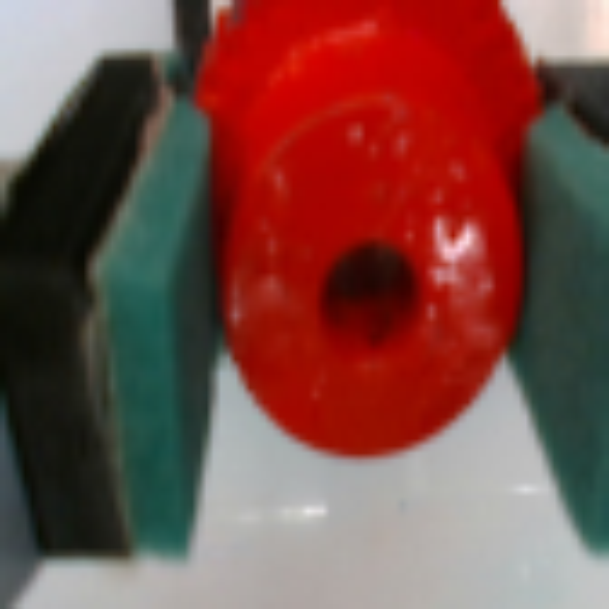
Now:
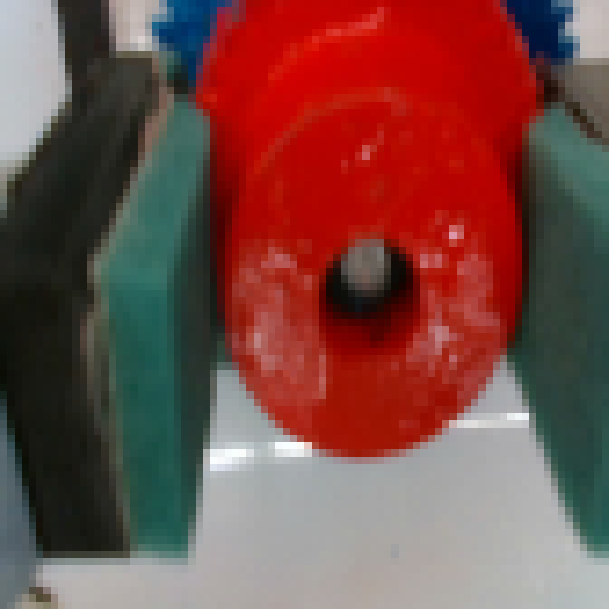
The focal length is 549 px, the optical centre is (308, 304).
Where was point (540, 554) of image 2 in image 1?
[566, 543]
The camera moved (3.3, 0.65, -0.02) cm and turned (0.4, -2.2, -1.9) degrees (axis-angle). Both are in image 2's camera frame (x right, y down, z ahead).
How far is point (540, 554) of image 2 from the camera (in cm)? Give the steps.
In image 1: (566, 543)
Lens distortion: too large to triangulate
Estimated depth ~ 36.3 cm
